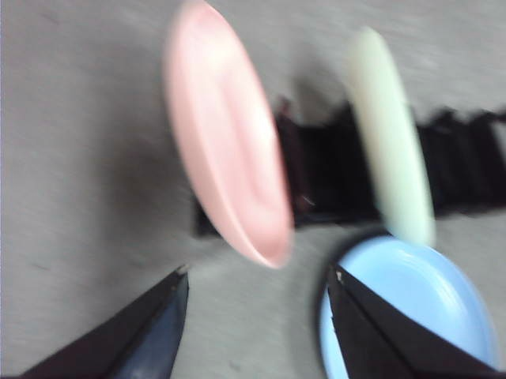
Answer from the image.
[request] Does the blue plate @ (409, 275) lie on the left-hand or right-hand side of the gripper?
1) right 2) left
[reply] 1) right
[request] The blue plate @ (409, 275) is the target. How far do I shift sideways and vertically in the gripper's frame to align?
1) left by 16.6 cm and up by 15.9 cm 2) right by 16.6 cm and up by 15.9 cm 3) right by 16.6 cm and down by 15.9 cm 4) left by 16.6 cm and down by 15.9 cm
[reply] 3) right by 16.6 cm and down by 15.9 cm
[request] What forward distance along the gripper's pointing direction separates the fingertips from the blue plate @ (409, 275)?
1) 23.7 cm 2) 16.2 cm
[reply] 1) 23.7 cm
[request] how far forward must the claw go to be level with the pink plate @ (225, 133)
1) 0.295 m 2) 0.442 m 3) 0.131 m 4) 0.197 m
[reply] 4) 0.197 m
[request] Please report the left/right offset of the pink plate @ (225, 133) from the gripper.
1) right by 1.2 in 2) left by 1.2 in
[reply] 2) left by 1.2 in
